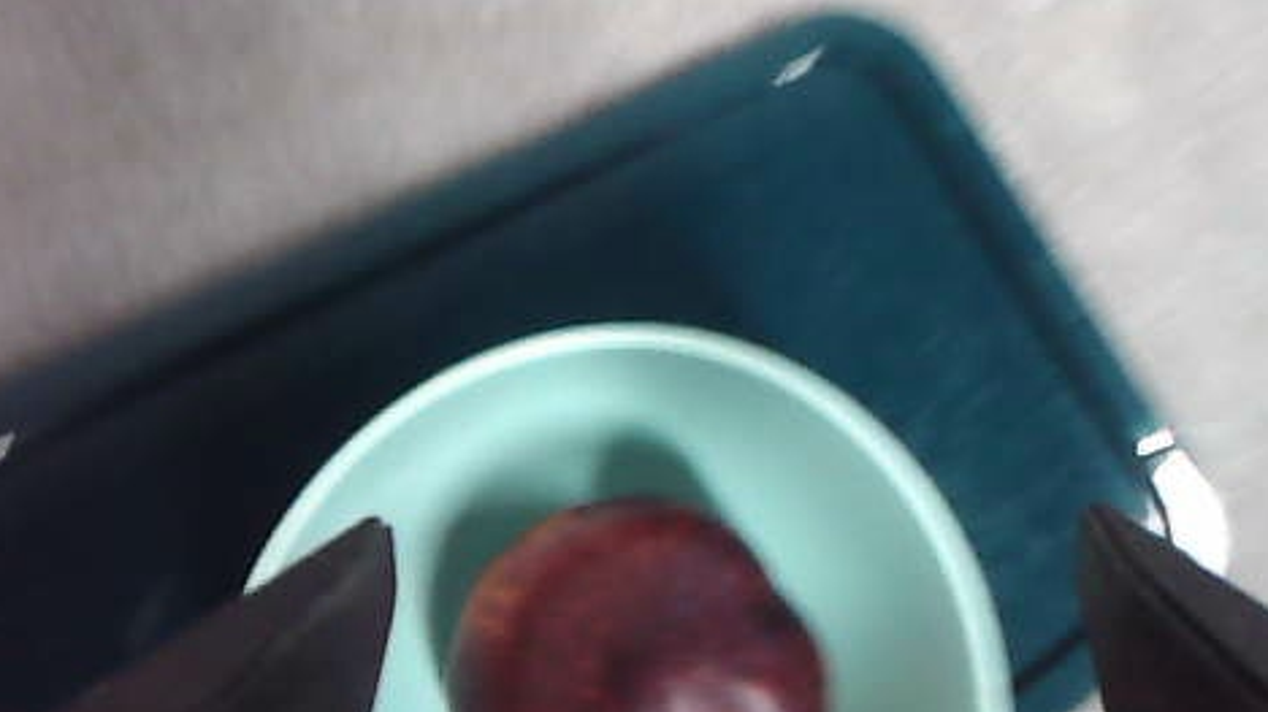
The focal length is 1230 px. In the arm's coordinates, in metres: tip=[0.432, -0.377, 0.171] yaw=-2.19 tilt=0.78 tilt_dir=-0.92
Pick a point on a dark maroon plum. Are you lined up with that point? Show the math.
Dark maroon plum: at (635, 691)
Going straight down, the gripper lands at: (605, 618)
Gap right in the image ~ 0.004 m
Gap up in the image ~ -0.011 m
Image right, in the arm's axes = (cos(yaw), sin(yaw)) = (cos(-2.19), sin(-2.19)) = (-0.580, -0.814)
Image up, in the arm's axes = (-sin(yaw), cos(yaw)) = (0.814, -0.580)
Move = gap right * image right + gap up * image up = 0.004 * (-0.580, -0.814) + (-0.011) * (0.814, -0.580) = (-0.011, 0.003) m
Target = tip + move = (0.432, -0.377) + (-0.011, 0.003) = (0.421, -0.374) m
Distance to move = sqrt((-0.011)**2 + 0.003**2) = 0.011 m
Lined up (within 0.02 m)? 0.011 < 0.02, so yes
